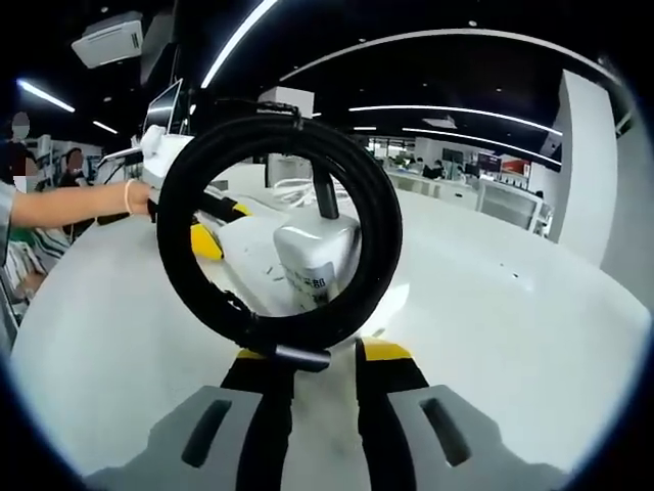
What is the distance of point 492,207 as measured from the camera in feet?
3.39

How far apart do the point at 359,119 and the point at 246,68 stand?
281.9 centimetres

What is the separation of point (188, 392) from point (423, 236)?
1.183ft

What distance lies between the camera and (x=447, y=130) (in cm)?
406.5

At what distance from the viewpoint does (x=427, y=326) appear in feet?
0.47

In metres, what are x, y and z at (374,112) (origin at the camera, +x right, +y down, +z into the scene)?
(1.129, -3.094, 4.241)

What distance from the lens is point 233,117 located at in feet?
0.21

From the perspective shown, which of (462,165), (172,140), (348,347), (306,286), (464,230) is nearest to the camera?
(306,286)

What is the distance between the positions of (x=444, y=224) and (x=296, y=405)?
0.45 meters

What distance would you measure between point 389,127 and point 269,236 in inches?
204.76

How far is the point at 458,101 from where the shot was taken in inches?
113.13

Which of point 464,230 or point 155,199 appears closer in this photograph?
point 155,199

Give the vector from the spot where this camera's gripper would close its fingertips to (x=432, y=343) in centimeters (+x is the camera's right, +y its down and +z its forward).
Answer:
(6.4, 1.4, 0.1)

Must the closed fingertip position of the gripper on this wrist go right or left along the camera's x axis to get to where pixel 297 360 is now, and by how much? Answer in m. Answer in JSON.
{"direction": "left", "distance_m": 0.022}

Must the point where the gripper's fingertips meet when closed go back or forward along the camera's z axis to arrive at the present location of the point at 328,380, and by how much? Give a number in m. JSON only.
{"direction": "back", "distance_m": 0.024}

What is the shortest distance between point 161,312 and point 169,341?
3.5 cm

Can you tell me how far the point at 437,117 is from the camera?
383.3 cm

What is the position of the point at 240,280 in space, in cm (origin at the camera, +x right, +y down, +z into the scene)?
(-7.8, 3.2, 18.7)

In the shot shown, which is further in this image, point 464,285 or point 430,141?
point 430,141

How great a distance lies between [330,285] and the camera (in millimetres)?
100

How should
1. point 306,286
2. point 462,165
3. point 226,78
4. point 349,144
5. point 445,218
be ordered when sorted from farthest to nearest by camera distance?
point 462,165 > point 226,78 > point 445,218 > point 306,286 > point 349,144

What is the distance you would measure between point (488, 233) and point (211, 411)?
22.03 inches

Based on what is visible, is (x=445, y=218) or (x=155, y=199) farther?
(x=445, y=218)

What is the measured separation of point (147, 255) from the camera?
20.7 cm

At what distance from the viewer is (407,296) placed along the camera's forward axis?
18.2cm

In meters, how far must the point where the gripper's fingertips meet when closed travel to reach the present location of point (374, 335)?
0.03

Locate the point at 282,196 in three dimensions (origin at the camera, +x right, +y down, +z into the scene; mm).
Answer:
(-95, -108, 465)
